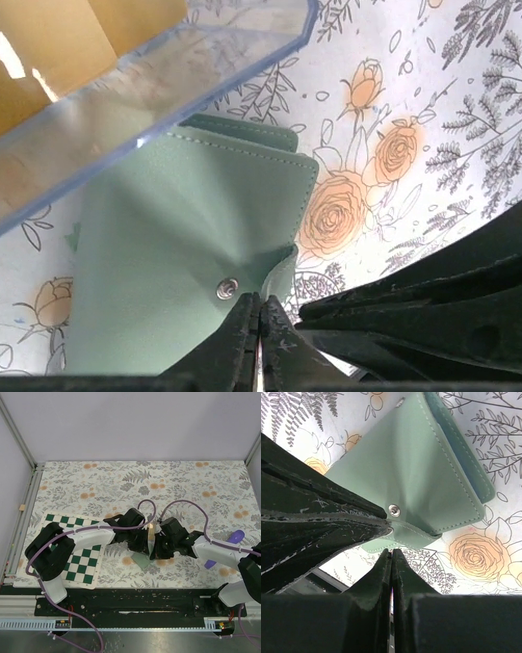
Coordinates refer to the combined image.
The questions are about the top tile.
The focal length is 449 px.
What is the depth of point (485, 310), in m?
0.10
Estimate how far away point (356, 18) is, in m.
0.16
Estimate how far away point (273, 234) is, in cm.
16.5
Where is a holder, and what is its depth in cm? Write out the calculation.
Pixel: (176, 233)
Edges: (79, 236), (292, 267)
Apparent size = sqrt((292 - 79)**2 + (267 - 236)**2) = 215 px
Real size ~ 7.7 cm
Depth = focal length * real size / apparent size = 449 * 7.7 / 215 = 16.1 cm
